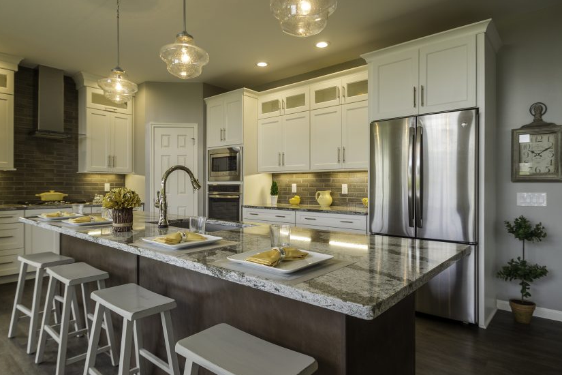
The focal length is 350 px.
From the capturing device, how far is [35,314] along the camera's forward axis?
2286 millimetres

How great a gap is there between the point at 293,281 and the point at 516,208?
10.2 ft

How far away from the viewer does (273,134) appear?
485 centimetres

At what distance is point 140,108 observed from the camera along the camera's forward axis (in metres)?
5.33

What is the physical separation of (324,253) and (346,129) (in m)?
2.92

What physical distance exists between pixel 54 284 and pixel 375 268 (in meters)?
2.13

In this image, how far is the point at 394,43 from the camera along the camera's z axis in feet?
12.9

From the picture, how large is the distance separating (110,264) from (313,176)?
3092 millimetres

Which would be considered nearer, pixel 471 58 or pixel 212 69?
pixel 471 58

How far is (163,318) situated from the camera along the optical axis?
160cm

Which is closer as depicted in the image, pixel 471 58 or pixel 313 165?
pixel 471 58

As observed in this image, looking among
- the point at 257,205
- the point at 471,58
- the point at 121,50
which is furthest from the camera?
the point at 257,205

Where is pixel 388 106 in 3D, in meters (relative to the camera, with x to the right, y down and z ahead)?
(1.03, -0.78, 3.43)

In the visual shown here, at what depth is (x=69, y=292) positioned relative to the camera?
1931mm

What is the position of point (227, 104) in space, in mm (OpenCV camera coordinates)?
(-768, -1183, 4977)

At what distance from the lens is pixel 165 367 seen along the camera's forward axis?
165 cm

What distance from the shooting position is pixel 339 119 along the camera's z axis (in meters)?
4.19

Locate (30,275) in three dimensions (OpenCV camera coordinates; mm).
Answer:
(-3204, 1118, 4250)

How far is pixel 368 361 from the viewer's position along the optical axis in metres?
1.24

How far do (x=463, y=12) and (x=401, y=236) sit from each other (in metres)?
2.09

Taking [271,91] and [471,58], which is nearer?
[471,58]

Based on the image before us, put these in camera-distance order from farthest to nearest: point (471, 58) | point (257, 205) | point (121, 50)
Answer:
point (257, 205), point (121, 50), point (471, 58)

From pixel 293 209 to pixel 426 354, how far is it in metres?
2.19
